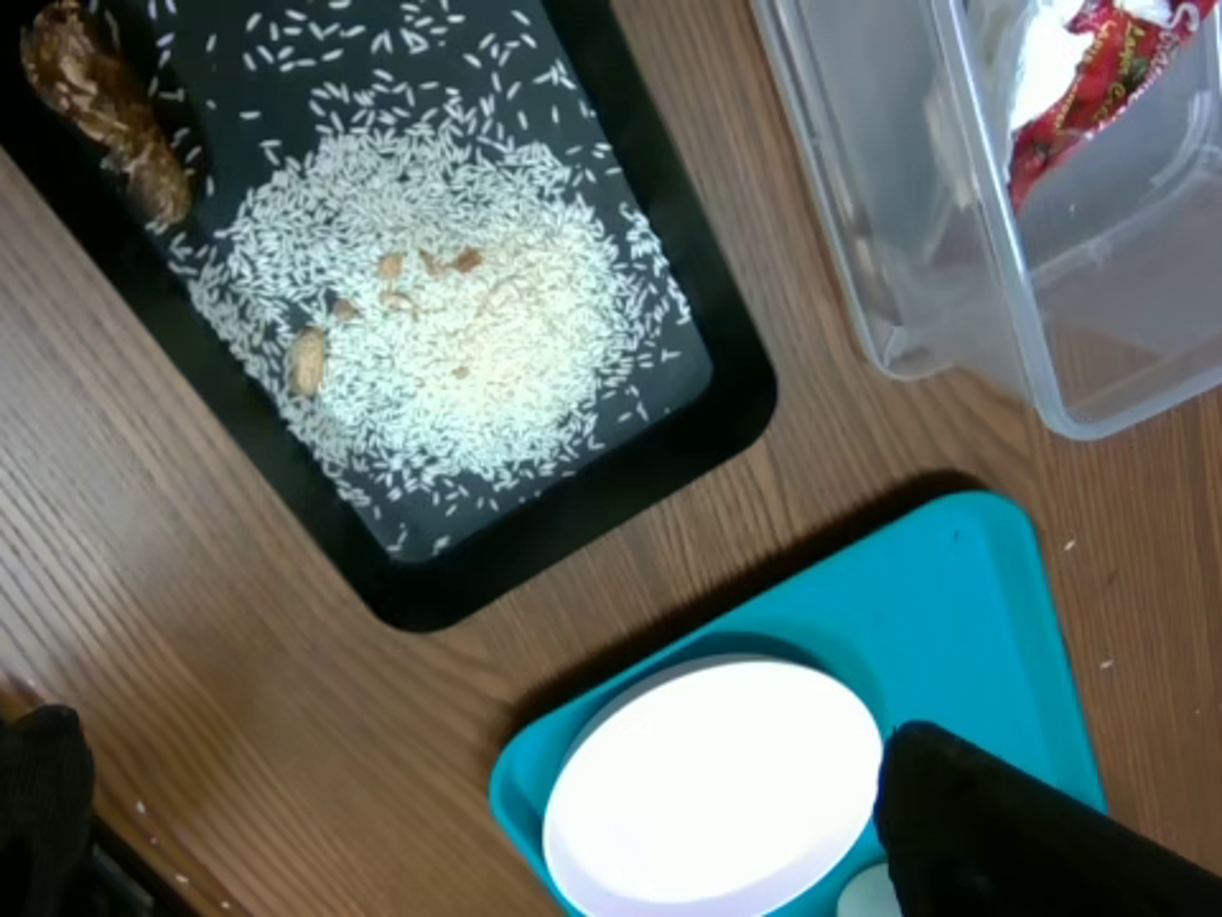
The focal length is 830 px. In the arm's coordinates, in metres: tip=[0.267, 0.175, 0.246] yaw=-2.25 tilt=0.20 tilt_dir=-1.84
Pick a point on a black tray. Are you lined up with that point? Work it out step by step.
Black tray: pixel (421, 597)
Going straight down, the gripper lands at: (371, 316)
Error right in the picture ≈ 0.016 m
Error up in the picture ≈ -0.127 m
Picture right, in the arm's axes = (cos(yaw), sin(yaw)) = (cos(-2.25), sin(-2.25)) = (-0.628, -0.778)
Picture up, in the arm's axes = (-sin(yaw), cos(yaw)) = (0.778, -0.628)
Move = error right * picture right + error up * picture up = 0.016 * (-0.628, -0.778) + (-0.127) * (0.778, -0.628) = (-0.109, 0.067) m
Goal = tip + move = (0.267, 0.175) + (-0.109, 0.067) = (0.158, 0.242) m
Distance to move = sqrt((-0.109)^2 + 0.067^2) = 0.128 m
Lined up (within 0.02 m)? 0.128 >= 0.02, so no
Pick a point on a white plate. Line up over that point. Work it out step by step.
White plate: pixel (716, 788)
Going straight down, the gripper lands at: (371, 316)
Error right in the picture ≈ 0.175 m
Error up in the picture ≈ -0.263 m
Picture right, in the arm's axes = (cos(yaw), sin(yaw)) = (cos(-2.25), sin(-2.25)) = (-0.628, -0.778)
Picture up, in the arm's axes = (-sin(yaw), cos(yaw)) = (0.778, -0.628)
Move = error right * picture right + error up * picture up = 0.175 * (-0.628, -0.778) + (-0.263) * (0.778, -0.628) = (-0.315, 0.029) m
Goal = tip + move = (0.267, 0.175) + (-0.315, 0.029) = (-0.048, 0.204) m
Distance to move = sqrt((-0.315)^2 + 0.029^2) = 0.316 m
Lined up already (within 0.02 m)? 0.316 >= 0.02, so no
